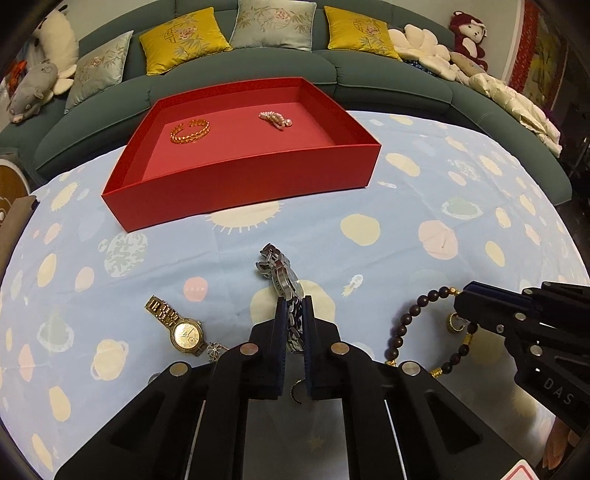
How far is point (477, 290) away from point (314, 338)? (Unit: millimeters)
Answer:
About 109 mm apart.
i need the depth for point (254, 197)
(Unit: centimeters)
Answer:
Maybe 18.8 cm.
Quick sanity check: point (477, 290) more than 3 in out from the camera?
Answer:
Yes
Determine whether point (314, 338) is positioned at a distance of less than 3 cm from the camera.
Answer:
No
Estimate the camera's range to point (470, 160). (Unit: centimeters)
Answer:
Around 29.0 cm.
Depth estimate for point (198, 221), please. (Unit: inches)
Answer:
It's 7.1 in away.
